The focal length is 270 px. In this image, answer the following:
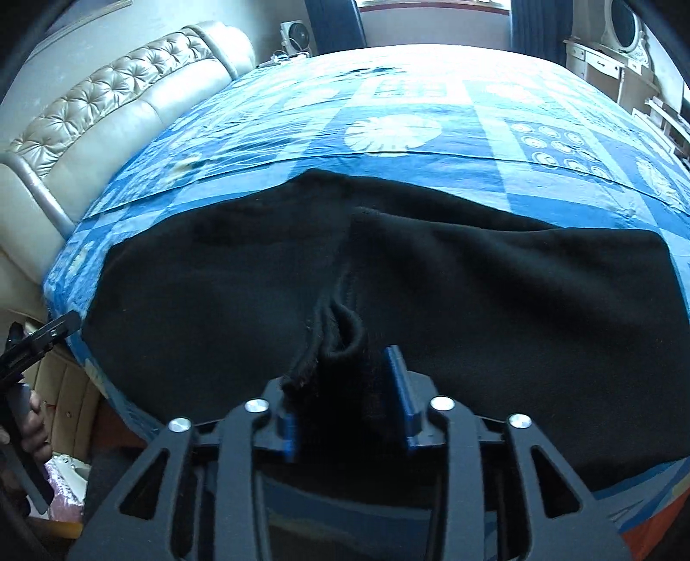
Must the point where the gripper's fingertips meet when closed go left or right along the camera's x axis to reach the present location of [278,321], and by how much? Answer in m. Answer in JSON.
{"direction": "left", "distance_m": 0.043}

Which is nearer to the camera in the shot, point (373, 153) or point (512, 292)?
point (512, 292)

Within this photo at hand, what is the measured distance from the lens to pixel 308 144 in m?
0.311

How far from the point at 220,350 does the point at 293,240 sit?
0.095 m

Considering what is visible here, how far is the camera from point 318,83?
553mm

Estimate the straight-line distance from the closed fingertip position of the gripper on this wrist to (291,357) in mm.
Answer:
35

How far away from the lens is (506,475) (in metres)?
0.051

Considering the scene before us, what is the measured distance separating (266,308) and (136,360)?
0.122m

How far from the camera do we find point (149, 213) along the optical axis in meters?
0.345

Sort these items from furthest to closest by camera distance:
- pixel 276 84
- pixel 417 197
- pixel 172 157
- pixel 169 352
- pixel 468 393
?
pixel 276 84
pixel 172 157
pixel 417 197
pixel 169 352
pixel 468 393

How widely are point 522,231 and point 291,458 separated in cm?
18.2

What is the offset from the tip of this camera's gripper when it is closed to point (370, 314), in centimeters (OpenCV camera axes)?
(1.1, -2.3, 1.5)

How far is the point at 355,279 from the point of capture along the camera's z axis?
15.7 centimetres

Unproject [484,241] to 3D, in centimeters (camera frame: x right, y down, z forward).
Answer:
(8.3, -2.9, 14.4)

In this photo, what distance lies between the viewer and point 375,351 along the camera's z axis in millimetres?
133

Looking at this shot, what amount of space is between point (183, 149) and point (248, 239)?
573 mm

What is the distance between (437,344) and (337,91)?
571mm

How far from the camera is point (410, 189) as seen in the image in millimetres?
192

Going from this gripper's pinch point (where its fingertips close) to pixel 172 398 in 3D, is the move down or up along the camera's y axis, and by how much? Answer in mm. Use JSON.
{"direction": "down", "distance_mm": 35}

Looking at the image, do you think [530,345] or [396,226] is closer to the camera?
[530,345]

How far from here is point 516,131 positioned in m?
0.255

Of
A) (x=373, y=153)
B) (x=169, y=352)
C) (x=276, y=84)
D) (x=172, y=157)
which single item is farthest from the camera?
(x=276, y=84)

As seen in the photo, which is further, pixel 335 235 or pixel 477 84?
pixel 477 84

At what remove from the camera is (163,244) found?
0.216 m

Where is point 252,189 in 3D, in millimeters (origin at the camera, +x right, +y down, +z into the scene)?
(-111, -116, 277)

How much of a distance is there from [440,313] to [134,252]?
0.299 m

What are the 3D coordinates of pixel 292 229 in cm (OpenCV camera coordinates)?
(-4.3, -4.7, 19.7)
